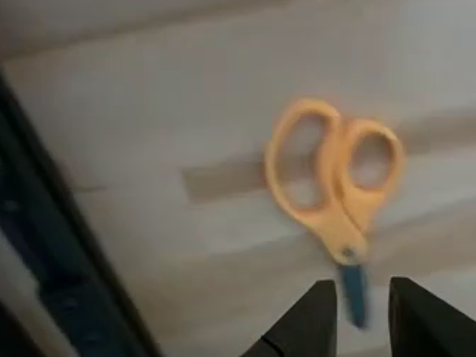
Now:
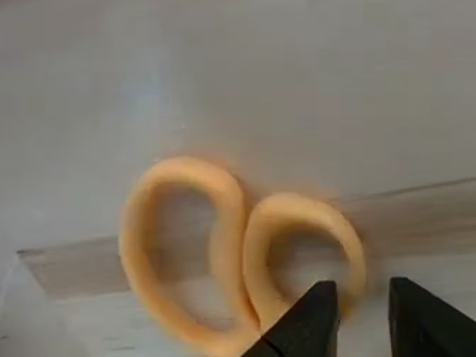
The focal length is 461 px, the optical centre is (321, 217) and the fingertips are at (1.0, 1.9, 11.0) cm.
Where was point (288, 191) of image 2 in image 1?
[367, 121]
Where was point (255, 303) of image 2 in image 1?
[344, 188]
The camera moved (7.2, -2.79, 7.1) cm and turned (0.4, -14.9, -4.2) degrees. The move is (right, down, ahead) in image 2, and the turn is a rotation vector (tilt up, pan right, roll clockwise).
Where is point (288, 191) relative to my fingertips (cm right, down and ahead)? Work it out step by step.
Same point in image 1: (367, 121)
Lens distortion: small
With the camera's turn undone = (367, 121) rotated by (-0.4, 14.9, 4.2) degrees = (501, 127)
Shift in x = 501 - 288 = 213 px
Pixels from centre = 501 - 321 = 180 px
Depth = (focal length × move right - pixels from centre × move ahead) / shift = (461 × 7.2 - 180 × 7.1) / 213 = (3319.2 - 1278) / 213 = 2041.2 / 213 = 9.6 cm
Right of the camera = (x - centre x) × depth / focal length = (288 - 321) × 9.6 / 461 = -0.7 cm
Down from the camera = (y - centre y) × depth / focal length = (191 - 217) × 9.6 / 461 = -0.5 cm
Offset = (right, down, depth) - fingertips = (-0.7, -0.5, 9.6) - (1.0, 1.9, 11.0) = (-1.7, -2.4, -1.4) cm
Is that point where the fingertips would close? no
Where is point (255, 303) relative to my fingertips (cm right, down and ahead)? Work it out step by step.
Same point in image 1: (344, 188)
Lens distortion: small
With the camera's turn undone = (344, 188) rotated by (-0.4, 14.9, 4.2) degrees = (471, 196)
Shift in x = 471 - 255 = 216 px
Pixels from centre = 471 - 321 = 150 px
Depth = (focal length × move right - pixels from centre × move ahead) / shift = (461 × 7.2 - 150 × 7.1) / 216 = (3319.2 - 1065) / 216 = 2254.2 / 216 = 10.4 cm
Right of the camera = (x - centre x) × depth / focal length = (255 - 321) × 10.4 / 461 = -1.5 cm
Down from the camera = (y - centre y) × depth / focal length = (303 - 217) × 10.4 / 461 = 1.9 cm
Offset = (right, down, depth) - fingertips = (-1.5, 1.9, 10.4) - (1.0, 1.9, 11.0) = (-2.5, 0.0, -0.6) cm
Is that point where the fingertips would close? maybe
